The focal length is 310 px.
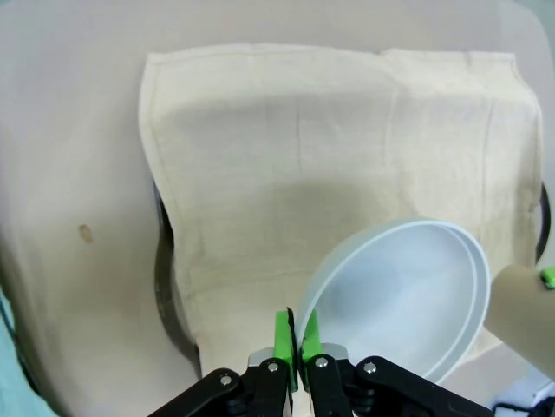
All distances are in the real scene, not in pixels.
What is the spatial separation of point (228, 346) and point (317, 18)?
0.270 metres

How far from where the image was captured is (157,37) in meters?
0.198

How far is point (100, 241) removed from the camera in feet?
0.703

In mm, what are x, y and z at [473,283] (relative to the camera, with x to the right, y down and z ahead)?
(114, 39, 151)

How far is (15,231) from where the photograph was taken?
0.190 m

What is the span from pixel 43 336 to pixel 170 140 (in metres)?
0.205

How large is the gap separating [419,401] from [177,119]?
0.687ft

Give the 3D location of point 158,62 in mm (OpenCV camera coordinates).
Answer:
(-84, -112, 202)

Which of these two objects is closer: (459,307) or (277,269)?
(459,307)

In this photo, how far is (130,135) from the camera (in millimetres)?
206

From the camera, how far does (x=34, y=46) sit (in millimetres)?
167

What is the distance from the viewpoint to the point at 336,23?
0.716ft

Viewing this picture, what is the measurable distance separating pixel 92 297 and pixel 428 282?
242 millimetres

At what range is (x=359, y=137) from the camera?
231 millimetres

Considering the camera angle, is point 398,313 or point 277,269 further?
point 277,269

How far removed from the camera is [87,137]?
0.647ft

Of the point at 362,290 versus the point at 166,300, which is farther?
the point at 166,300

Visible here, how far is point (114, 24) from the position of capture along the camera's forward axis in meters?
0.185

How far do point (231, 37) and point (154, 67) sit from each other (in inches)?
2.43

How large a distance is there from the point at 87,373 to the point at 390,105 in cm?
35.1

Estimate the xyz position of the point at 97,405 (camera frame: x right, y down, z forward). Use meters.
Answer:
(-0.173, 0.187, 0.236)
